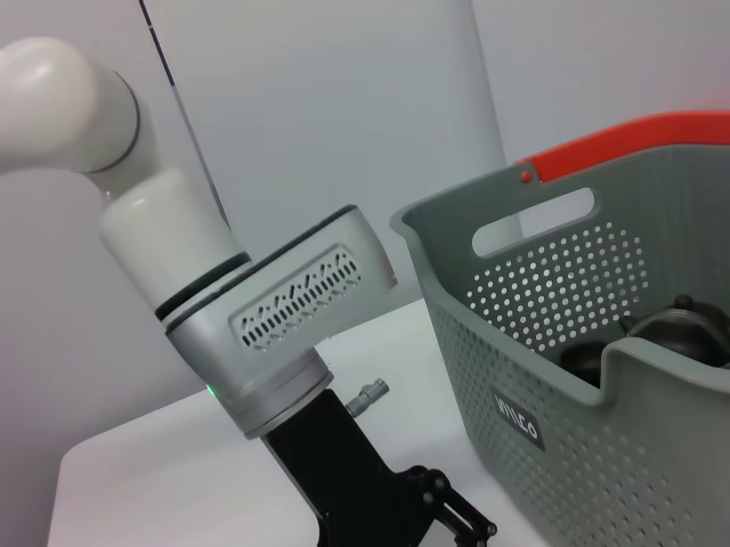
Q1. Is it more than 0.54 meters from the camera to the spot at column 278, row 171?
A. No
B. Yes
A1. B

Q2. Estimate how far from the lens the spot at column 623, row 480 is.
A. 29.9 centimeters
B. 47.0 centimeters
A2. A

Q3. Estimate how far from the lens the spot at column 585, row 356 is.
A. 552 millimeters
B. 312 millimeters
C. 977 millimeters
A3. A

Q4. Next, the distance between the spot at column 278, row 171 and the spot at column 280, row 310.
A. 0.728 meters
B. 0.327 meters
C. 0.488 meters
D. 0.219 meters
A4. C

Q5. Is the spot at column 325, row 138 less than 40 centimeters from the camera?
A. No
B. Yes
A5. A

